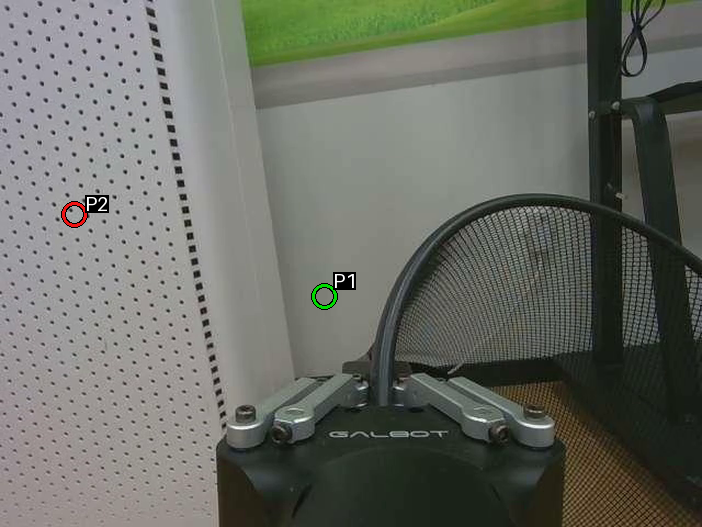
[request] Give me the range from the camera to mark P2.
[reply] The camera is 18 inches from mark P2.
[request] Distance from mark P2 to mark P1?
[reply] Around 24 inches.
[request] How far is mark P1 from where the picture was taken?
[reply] Maybe 40 inches.
